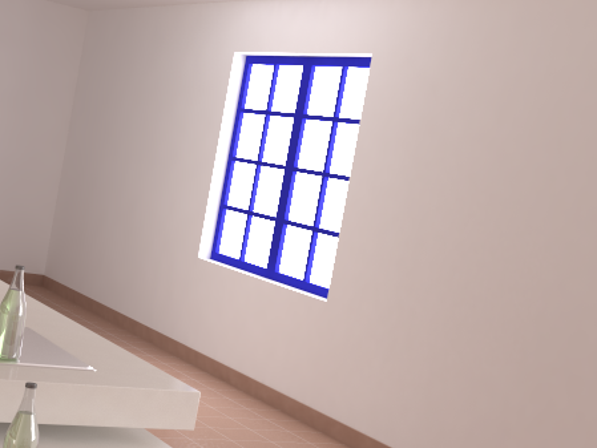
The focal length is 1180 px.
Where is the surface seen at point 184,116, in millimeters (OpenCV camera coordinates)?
(-831, -784, 8714)

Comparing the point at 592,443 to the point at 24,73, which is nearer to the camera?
the point at 592,443

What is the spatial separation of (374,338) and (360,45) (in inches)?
67.5

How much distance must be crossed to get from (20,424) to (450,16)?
4.26 m

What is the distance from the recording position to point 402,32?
6465mm

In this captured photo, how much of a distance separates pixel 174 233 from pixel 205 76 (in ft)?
3.76

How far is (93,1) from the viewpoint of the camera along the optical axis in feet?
32.6

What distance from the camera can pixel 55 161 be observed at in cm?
1073

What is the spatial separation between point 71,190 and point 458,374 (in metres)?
5.67

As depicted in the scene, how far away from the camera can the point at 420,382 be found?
5894mm

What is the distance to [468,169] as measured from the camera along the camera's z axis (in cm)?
580

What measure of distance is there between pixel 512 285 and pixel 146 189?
431 centimetres

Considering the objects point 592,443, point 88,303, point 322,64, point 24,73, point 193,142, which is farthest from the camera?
point 24,73

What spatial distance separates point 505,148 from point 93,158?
530cm

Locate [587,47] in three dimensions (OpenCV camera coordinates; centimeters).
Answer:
(128, -79, 521)

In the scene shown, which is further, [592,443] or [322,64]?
[322,64]

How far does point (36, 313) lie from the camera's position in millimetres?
3802

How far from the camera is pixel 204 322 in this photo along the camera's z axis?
8002 millimetres

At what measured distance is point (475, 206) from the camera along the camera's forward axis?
18.8 feet

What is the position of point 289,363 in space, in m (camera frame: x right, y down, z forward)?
(-0.05, 0.83, 7.00)

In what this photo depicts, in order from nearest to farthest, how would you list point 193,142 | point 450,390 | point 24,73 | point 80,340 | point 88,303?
point 80,340
point 450,390
point 193,142
point 88,303
point 24,73

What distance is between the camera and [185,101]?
28.6 ft

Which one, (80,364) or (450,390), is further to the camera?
(450,390)
